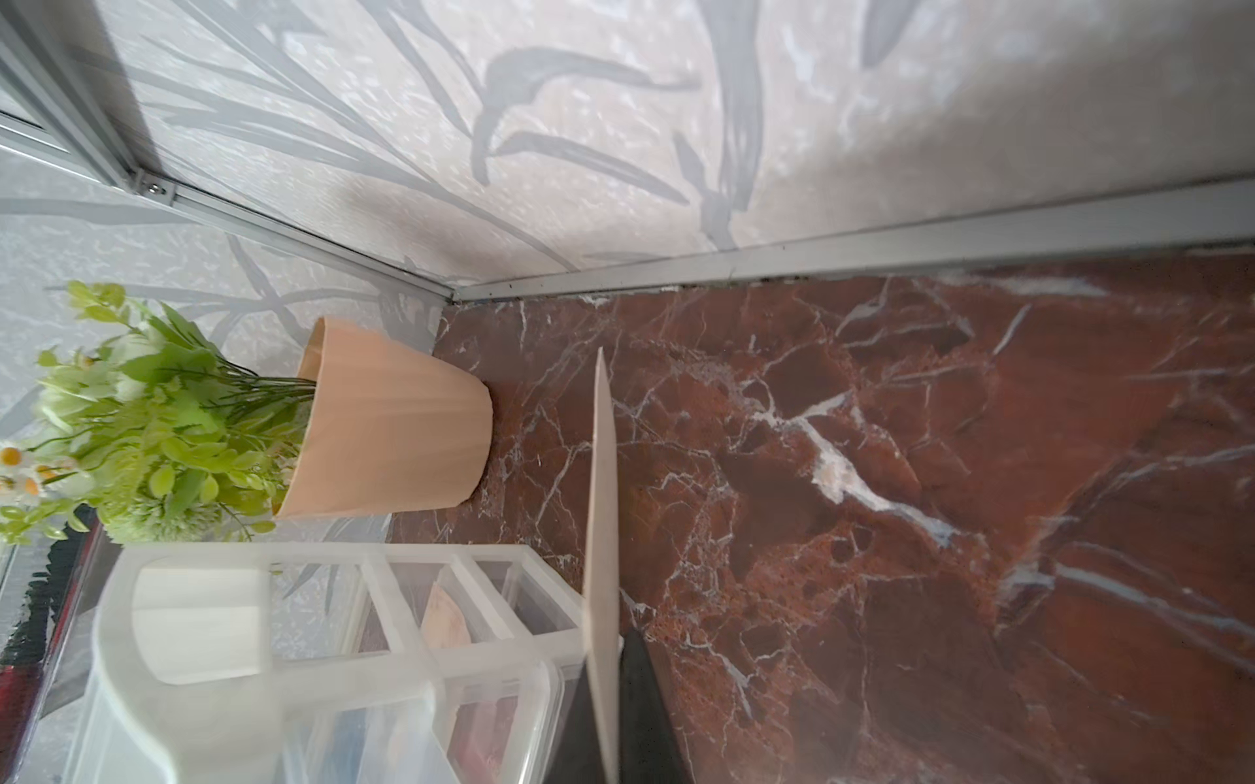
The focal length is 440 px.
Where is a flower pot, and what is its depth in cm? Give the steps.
Pixel: (399, 434)
Edges: (310, 419), (489, 446)
Apparent size = √((489 - 310)² + (446 - 419)²) = 181 px
Real size ≈ 17.4 cm
Depth = focal length · real size / apparent size = 440 · 17.4 / 181 = 42.3 cm
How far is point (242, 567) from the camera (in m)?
0.270
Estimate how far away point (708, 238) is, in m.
0.331
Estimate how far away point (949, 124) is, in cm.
18.1
